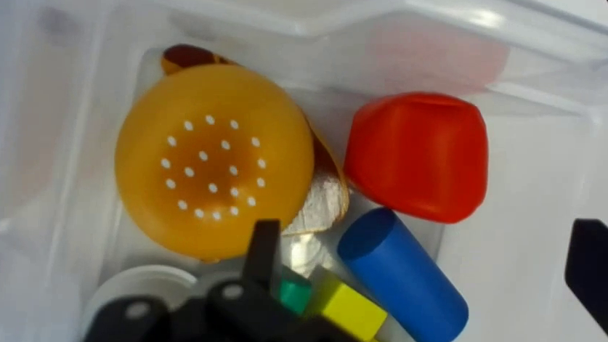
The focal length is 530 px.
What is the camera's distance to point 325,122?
0.743ft

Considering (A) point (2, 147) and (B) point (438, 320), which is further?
(B) point (438, 320)

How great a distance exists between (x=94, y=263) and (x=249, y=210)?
0.071 m

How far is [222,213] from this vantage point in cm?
18.3

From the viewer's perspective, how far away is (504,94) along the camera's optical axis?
0.616 feet

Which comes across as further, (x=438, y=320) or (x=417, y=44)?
(x=438, y=320)

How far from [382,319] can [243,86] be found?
0.378 ft

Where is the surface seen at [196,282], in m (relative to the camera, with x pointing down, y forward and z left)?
(0.043, 0.206, 0.041)

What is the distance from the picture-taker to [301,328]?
95 millimetres

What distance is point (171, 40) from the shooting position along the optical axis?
0.199 metres

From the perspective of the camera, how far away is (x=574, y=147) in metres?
0.206

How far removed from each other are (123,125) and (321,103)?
0.081 meters

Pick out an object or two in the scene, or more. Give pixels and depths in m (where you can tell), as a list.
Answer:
- clear bin (550, 178)
- blue cylinder (402, 278): 0.216 m
- yellow block (351, 312): 0.221 m
- orange bun (209, 162): 0.180 m

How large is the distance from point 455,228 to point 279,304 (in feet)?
0.541

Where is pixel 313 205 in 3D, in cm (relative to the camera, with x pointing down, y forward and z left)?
(1.4, 21.4, -0.4)

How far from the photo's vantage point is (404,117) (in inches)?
7.55

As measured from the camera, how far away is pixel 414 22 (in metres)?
0.120

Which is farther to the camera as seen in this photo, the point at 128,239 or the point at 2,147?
the point at 128,239
